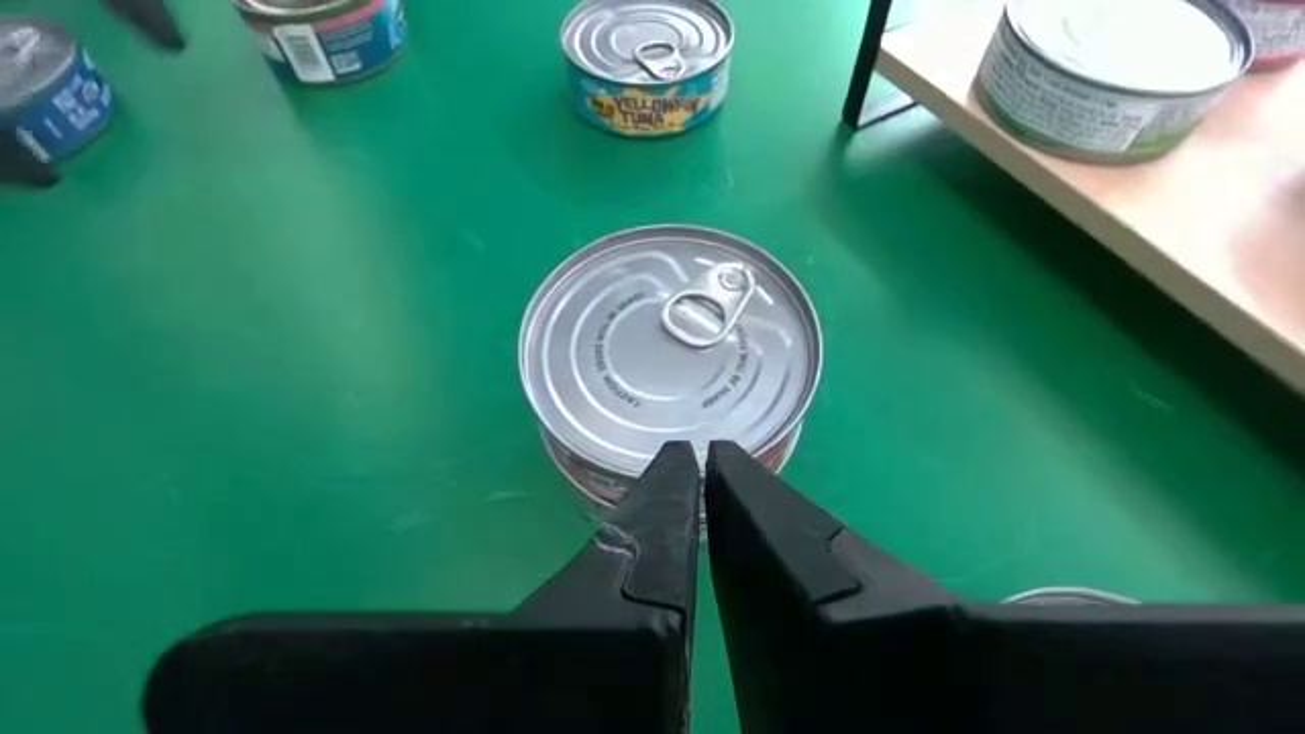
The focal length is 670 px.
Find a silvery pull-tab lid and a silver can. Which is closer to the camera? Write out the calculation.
Silvery pull-tab lid: at (641, 41), depth ≈ 32.9 cm
Silver can: at (673, 347), depth ≈ 19.2 cm
Depths: 19.2 < 32.9
Answer: silver can
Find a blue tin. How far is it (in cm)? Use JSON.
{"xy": [333, 39], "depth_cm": 34.1}
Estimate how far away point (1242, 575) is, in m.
0.212
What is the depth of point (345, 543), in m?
0.222
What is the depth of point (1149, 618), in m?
0.035
